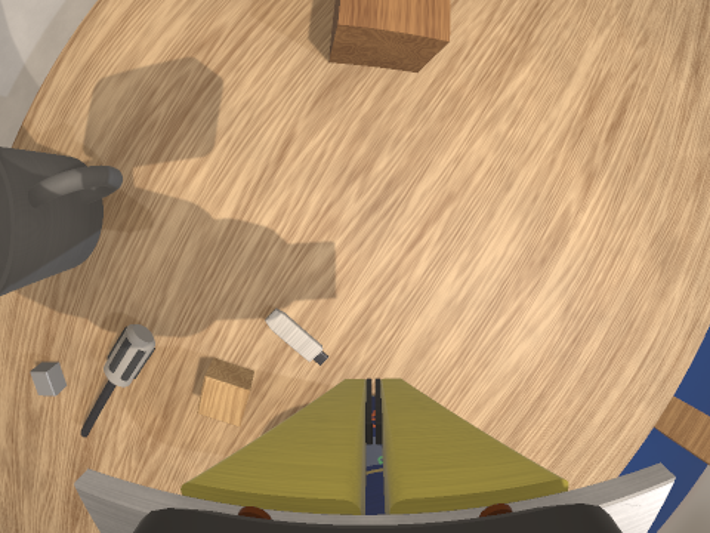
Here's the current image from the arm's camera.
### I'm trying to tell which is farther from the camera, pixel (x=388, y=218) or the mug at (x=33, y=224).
pixel (x=388, y=218)

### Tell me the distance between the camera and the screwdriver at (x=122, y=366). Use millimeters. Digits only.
183

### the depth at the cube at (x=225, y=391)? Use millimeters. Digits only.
190

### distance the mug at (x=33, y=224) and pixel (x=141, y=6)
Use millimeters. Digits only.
154

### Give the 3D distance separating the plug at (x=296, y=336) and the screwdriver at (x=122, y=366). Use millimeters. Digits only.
112

